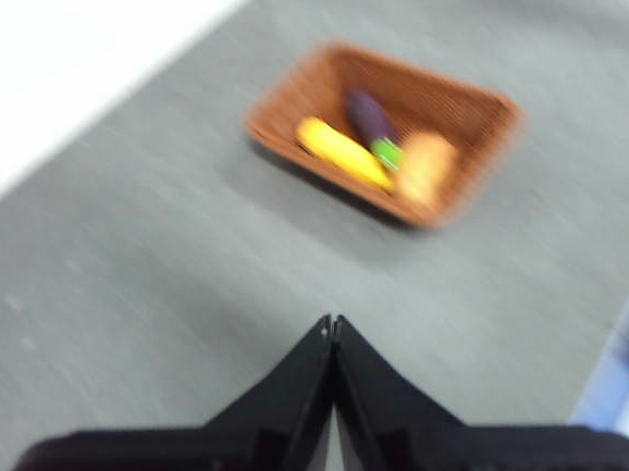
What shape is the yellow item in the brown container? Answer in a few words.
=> Long and narrow with rounded sides
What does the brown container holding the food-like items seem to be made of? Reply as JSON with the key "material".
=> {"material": "woven wicker or wicker-like plastic"}
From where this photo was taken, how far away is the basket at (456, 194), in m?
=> 0.503 m.
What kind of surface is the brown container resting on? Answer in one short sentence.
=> It is resting on a plain, flat grey surface.
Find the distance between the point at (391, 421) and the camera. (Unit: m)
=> 0.079 m.
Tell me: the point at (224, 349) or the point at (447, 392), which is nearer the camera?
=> The point at (447, 392).
